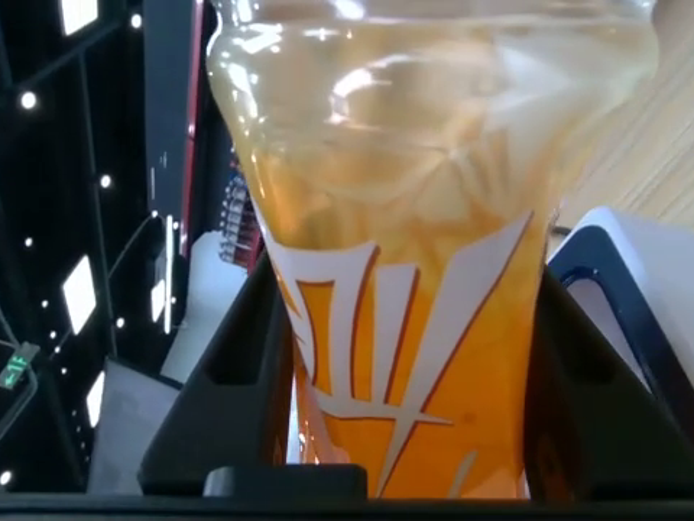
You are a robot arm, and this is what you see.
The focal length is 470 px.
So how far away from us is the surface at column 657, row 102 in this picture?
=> approximately 247 millimetres
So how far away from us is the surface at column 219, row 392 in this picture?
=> approximately 76 millimetres
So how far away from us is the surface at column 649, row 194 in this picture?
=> approximately 235 millimetres
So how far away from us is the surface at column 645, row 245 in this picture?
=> approximately 128 millimetres
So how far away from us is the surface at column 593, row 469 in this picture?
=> approximately 63 millimetres
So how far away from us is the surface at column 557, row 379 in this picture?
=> approximately 77 millimetres
